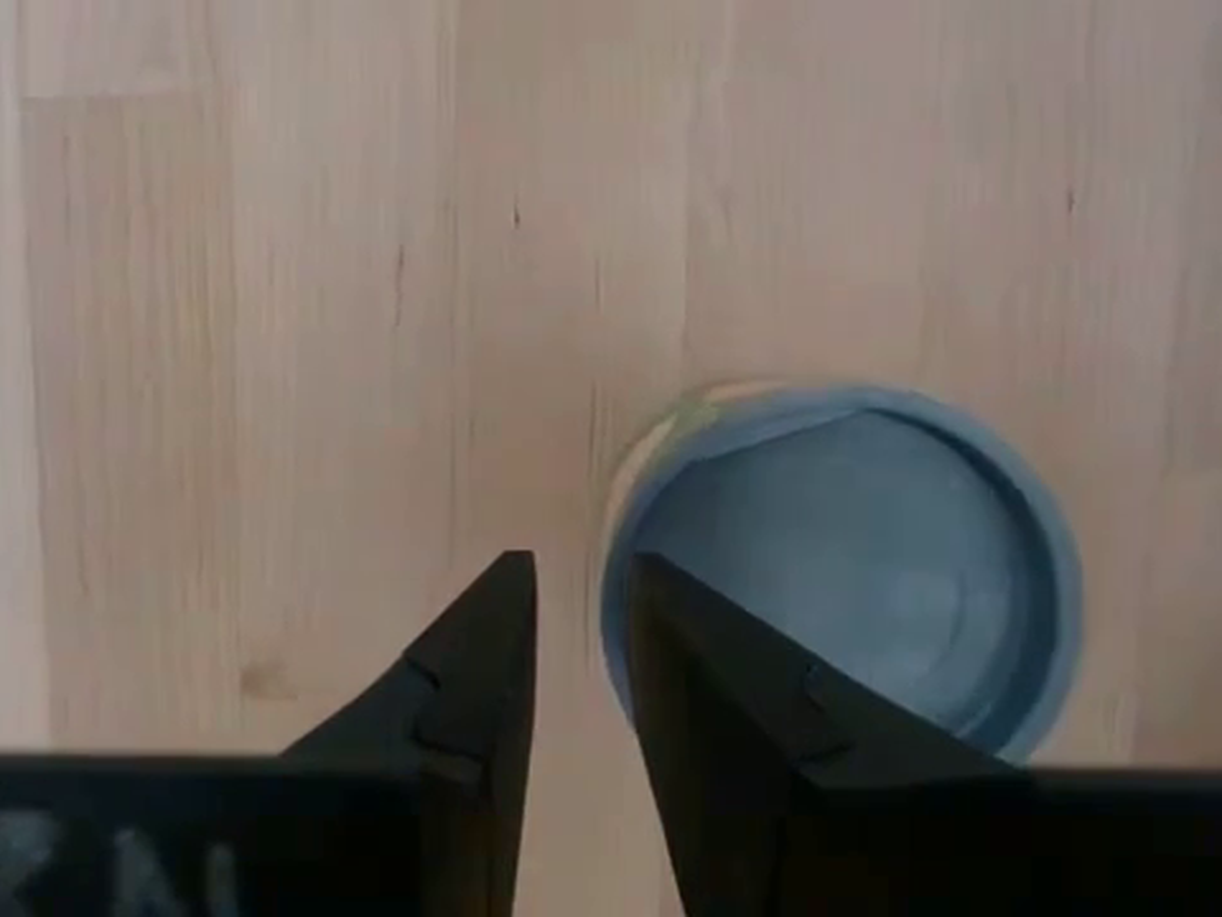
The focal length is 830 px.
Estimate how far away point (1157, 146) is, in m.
0.16
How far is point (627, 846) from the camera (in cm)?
18.2
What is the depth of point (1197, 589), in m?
0.17
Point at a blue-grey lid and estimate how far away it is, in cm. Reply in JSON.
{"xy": [843, 500], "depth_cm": 11.6}
